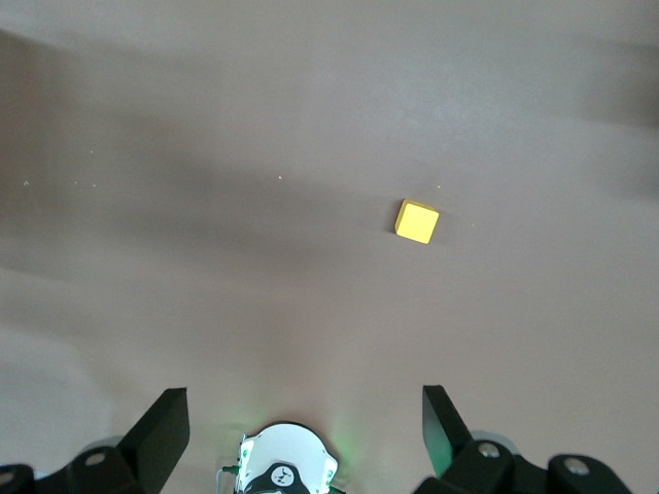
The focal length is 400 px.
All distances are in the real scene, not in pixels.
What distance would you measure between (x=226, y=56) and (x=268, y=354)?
49.4cm

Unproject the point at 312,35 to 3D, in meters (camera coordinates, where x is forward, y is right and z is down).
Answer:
(0.565, -0.028, -0.305)

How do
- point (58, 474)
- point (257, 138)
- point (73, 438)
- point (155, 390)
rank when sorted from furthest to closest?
point (73, 438) → point (155, 390) → point (257, 138) → point (58, 474)

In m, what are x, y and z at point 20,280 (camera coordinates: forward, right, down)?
(0.724, -0.572, 0.058)

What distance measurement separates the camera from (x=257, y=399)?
2.442ft

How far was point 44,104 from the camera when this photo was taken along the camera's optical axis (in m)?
0.63

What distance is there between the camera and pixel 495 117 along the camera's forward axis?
1.876 feet

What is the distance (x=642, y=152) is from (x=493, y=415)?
0.48 m

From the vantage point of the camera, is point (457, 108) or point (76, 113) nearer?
point (457, 108)

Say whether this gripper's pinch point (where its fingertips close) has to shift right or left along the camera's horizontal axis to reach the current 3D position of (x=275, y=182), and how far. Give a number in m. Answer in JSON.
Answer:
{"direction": "left", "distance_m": 0.078}

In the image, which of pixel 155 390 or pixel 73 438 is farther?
pixel 73 438

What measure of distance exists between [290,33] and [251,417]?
66.5 centimetres

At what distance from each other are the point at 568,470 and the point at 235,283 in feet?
2.07

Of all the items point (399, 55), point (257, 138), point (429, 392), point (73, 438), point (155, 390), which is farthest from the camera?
point (73, 438)

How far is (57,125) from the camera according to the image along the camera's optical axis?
637mm

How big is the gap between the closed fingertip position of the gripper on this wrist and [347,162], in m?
0.49

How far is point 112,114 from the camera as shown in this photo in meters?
0.62

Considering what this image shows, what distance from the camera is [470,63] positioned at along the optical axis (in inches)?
21.87

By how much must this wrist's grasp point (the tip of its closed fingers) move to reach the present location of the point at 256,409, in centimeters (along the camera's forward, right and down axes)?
(58.7, -13.1, 24.4)

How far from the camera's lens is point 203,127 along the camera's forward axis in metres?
0.62

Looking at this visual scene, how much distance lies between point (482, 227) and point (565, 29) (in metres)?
0.29

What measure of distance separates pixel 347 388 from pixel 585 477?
0.66 metres

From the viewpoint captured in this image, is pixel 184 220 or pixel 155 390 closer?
pixel 184 220

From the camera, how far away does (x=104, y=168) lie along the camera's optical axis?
64.9 centimetres

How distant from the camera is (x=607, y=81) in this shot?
0.55m

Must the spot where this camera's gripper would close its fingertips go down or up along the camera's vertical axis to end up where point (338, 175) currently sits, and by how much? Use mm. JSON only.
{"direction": "up", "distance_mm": 173}

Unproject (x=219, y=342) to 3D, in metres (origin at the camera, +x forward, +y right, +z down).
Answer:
(0.718, -0.203, 0.169)
